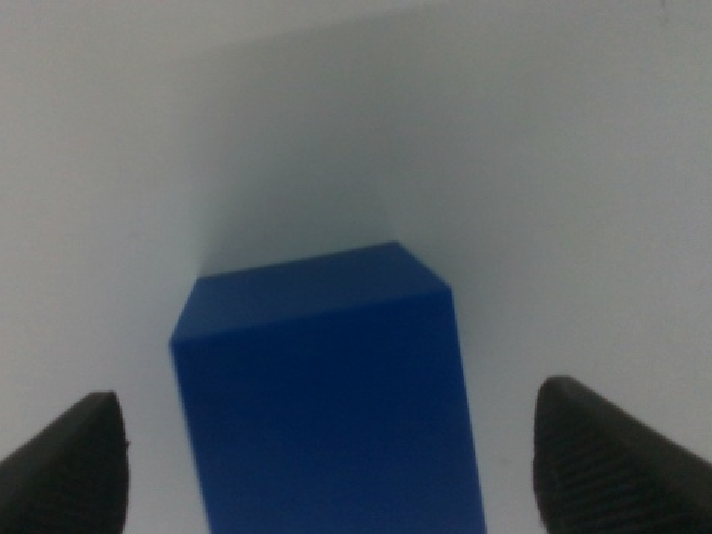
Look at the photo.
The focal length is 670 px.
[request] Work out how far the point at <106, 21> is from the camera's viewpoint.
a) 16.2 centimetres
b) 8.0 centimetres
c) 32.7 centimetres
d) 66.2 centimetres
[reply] a)
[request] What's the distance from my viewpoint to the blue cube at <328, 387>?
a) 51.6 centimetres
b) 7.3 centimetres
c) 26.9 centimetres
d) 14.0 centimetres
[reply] d)
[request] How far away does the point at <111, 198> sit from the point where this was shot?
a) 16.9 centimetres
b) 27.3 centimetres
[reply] a)
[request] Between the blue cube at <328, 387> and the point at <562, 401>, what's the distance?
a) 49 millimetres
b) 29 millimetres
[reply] a)
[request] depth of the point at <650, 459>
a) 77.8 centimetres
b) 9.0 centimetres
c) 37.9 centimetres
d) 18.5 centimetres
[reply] b)
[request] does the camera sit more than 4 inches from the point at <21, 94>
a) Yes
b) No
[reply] a)
